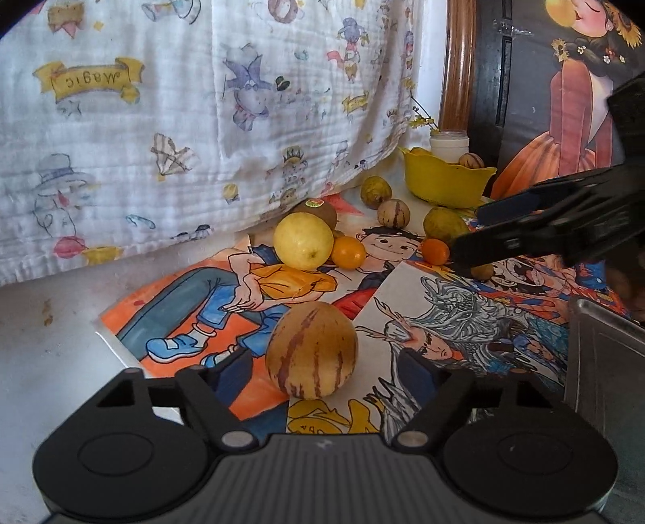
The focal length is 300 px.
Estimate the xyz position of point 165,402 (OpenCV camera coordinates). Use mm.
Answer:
(-52, 40, 81)

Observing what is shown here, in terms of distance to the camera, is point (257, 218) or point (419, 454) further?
point (257, 218)

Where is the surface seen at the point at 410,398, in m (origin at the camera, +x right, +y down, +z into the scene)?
(0.049, 0.068, 0.158)

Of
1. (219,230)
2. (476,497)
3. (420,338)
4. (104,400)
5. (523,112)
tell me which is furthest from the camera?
(523,112)

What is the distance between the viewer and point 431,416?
0.219 ft

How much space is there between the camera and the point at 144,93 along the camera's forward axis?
13.3 centimetres

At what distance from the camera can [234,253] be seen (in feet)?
0.96

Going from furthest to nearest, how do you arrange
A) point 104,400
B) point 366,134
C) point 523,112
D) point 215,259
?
point 523,112 > point 366,134 > point 215,259 > point 104,400

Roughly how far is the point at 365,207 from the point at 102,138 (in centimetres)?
42.2

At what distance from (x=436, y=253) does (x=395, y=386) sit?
0.655 feet

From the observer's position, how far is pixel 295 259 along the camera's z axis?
0.881ft

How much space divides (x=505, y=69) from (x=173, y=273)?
1.02m

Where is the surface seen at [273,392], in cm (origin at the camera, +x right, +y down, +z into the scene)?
(-2.9, 6.3, 15.8)

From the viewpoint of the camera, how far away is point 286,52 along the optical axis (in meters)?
0.20

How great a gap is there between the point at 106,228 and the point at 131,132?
0.06m

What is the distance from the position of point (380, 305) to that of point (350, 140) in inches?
8.96

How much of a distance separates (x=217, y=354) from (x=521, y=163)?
980 millimetres

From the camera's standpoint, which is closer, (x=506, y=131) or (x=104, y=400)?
(x=104, y=400)

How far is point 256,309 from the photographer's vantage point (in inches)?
8.66

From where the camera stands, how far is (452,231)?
13.77 inches

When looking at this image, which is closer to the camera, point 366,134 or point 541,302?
point 541,302

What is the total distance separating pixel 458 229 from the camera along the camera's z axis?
0.35 meters

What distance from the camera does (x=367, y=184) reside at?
480mm
